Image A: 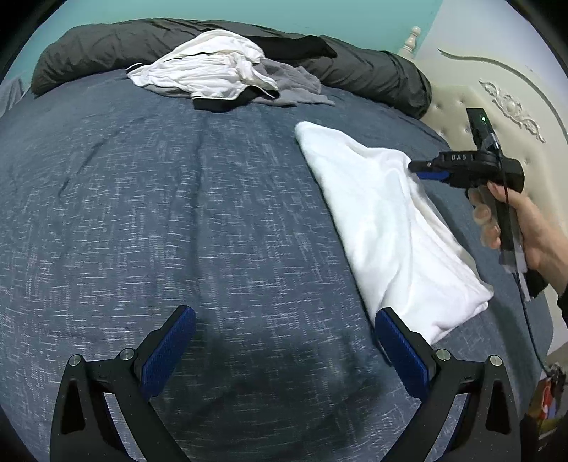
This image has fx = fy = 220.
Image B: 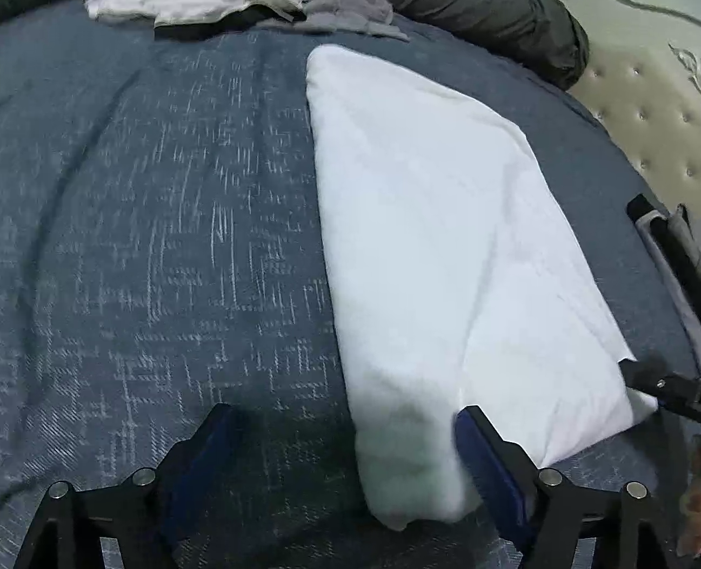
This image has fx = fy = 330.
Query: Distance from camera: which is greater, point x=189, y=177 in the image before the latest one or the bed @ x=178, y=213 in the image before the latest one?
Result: point x=189, y=177 in the image before the latest one
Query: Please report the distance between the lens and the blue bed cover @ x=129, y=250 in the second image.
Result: about 126 mm
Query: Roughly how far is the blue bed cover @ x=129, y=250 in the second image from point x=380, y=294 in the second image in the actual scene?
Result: about 113 mm
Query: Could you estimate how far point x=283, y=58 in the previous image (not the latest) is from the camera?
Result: about 536 mm
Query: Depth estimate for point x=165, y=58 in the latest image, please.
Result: about 224 mm
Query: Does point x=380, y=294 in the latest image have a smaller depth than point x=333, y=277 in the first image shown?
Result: yes
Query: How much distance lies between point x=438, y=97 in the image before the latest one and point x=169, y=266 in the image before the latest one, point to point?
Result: about 1185 mm
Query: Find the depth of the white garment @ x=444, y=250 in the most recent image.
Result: about 158 mm
